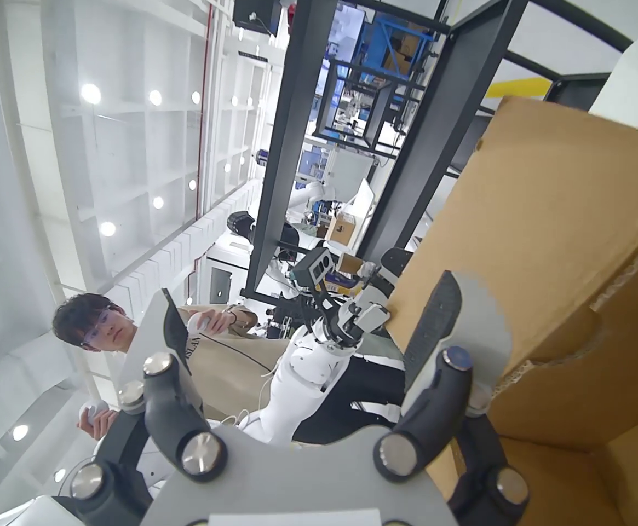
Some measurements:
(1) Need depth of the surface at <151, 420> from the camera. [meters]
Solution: 0.064 meters.
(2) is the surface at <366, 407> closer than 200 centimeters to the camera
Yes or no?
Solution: Yes.
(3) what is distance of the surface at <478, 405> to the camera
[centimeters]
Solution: That's 7.2 centimeters.
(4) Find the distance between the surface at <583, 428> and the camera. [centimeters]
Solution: I'd estimate 19.9 centimeters.
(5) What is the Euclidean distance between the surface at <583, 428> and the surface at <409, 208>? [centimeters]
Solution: My estimate is 47.3 centimeters.
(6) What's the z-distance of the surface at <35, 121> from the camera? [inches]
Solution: Around 109.8 inches.
